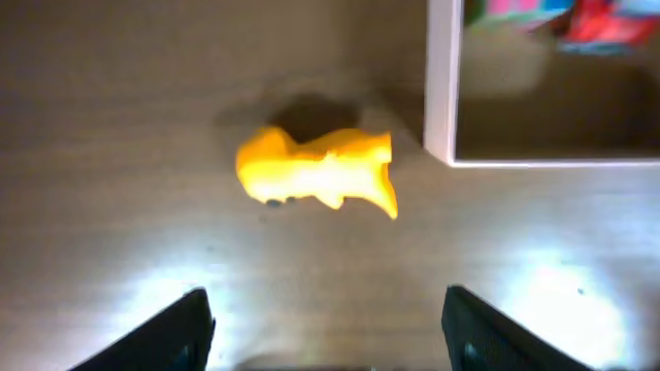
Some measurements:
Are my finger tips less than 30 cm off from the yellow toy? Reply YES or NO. YES
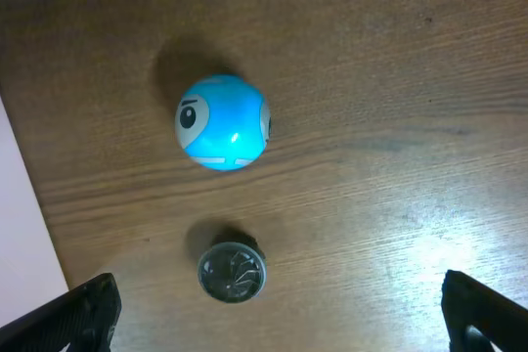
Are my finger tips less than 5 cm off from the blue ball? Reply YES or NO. NO
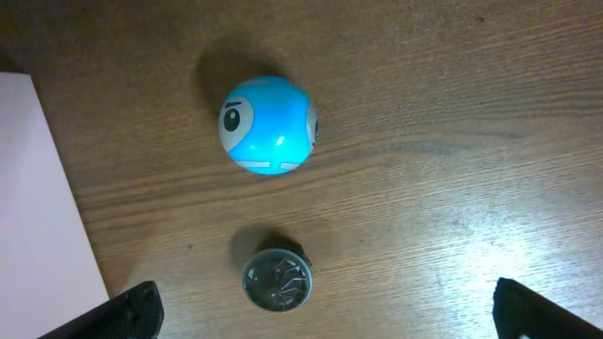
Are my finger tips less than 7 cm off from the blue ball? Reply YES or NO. NO
